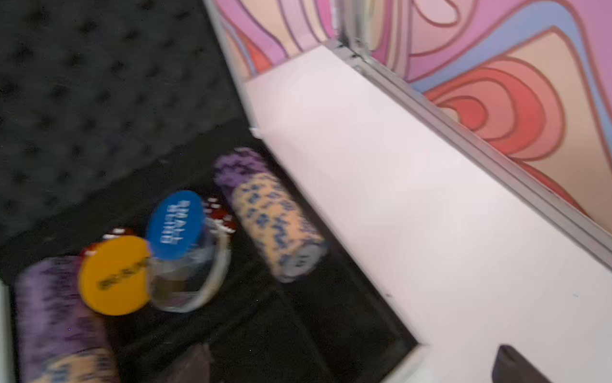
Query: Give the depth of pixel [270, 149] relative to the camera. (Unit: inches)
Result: 11.3 in.
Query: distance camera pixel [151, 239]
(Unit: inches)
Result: 10.0 in.
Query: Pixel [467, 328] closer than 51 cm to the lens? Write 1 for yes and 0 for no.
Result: 1
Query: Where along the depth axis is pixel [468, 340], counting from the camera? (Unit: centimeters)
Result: 20.5 cm.
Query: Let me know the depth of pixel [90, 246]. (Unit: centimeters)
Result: 25.5 cm.
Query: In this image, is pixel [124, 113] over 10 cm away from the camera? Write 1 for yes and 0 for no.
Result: 1
